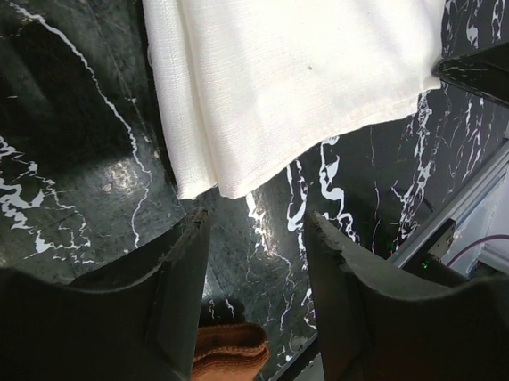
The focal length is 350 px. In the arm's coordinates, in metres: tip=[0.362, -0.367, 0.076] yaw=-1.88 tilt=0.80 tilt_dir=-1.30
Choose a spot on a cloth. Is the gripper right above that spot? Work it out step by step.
Cloth: at (283, 53)
Going straight down, the gripper lands at: (194, 172)
Offset right in the image: about 0.060 m
Offset up in the image: about 0.056 m
Image right, in the arm's axes = (cos(yaw), sin(yaw)) = (cos(-1.88), sin(-1.88)) = (-0.304, -0.953)
Image up, in the arm's axes = (-sin(yaw), cos(yaw)) = (0.953, -0.304)
Move = offset right * image right + offset up * image up = 0.060 * (-0.304, -0.953) + 0.056 * (0.953, -0.304) = (0.035, -0.074) m
Goal = tip + move = (0.362, -0.367) + (0.035, -0.074) = (0.397, -0.441) m
Distance to move = sqrt(0.035^2 + (-0.074)^2) = 0.082 m
Lined up (within 0.02 m)? 0.082 >= 0.02, so no
